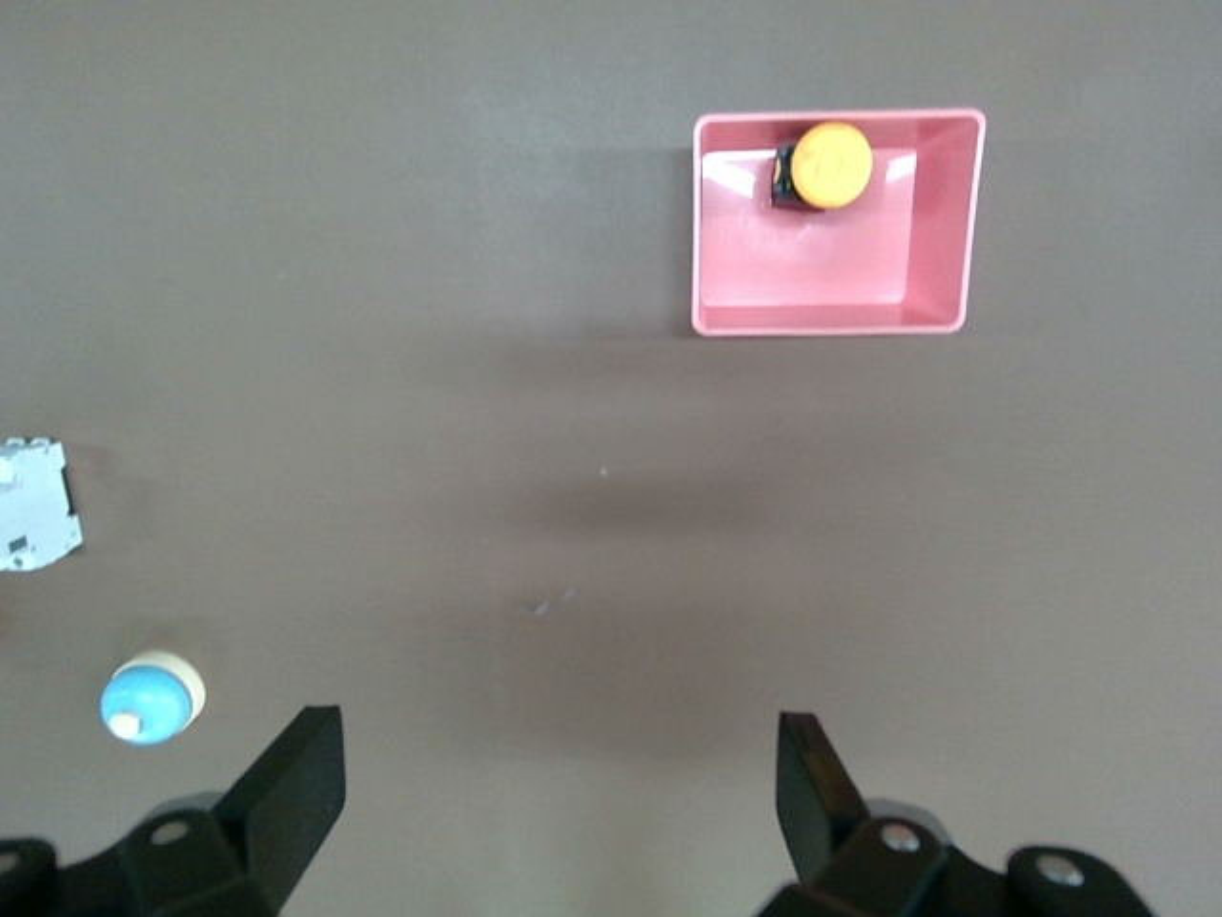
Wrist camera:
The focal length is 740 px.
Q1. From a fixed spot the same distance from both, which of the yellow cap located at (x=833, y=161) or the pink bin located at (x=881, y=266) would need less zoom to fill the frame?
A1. The pink bin

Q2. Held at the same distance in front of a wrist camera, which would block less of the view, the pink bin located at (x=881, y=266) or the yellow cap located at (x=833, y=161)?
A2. The yellow cap

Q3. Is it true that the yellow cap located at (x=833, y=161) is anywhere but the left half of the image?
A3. Yes

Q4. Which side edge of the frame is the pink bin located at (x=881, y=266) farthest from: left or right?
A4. Left

